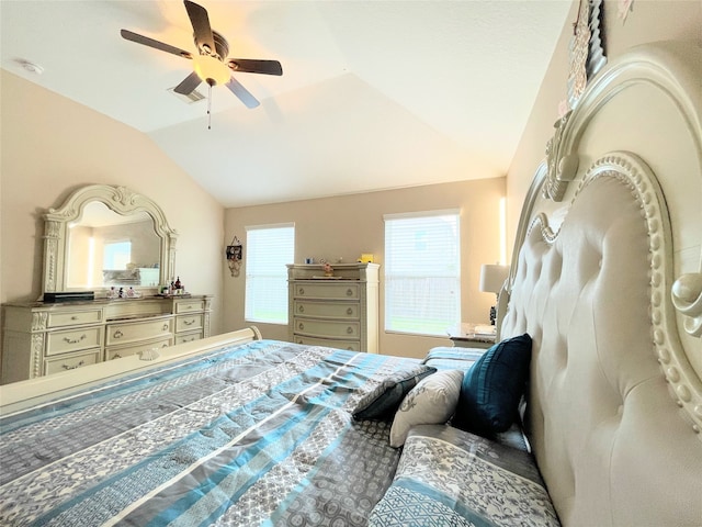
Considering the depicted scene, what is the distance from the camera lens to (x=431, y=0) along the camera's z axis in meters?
1.43

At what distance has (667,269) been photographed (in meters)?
0.49

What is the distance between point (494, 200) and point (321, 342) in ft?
8.54

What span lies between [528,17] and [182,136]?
3.74 meters

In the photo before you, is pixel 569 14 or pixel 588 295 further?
pixel 569 14

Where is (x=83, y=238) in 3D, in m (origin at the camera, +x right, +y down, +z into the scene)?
(-2.93, -0.27, 3.14)

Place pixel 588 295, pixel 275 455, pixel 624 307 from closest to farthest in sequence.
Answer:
1. pixel 624 307
2. pixel 588 295
3. pixel 275 455

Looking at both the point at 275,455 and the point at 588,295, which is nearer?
the point at 588,295

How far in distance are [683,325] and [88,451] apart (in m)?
1.53

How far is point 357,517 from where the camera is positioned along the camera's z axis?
2.31ft

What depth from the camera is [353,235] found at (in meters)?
3.93

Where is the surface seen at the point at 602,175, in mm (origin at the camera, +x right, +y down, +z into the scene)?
(647, -227, 735)

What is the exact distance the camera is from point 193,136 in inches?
140

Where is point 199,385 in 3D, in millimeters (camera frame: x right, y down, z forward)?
(-782, 630, 1473)

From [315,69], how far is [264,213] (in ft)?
8.21

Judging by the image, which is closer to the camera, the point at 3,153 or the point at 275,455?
the point at 275,455

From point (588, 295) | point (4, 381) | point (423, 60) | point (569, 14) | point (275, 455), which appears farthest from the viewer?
point (4, 381)

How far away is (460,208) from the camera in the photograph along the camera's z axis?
132 inches

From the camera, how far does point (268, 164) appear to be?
3.75 meters

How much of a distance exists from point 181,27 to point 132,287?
2.90 meters

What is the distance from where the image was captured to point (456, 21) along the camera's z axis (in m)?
1.48

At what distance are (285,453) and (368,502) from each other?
33 centimetres

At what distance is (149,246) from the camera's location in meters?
3.73
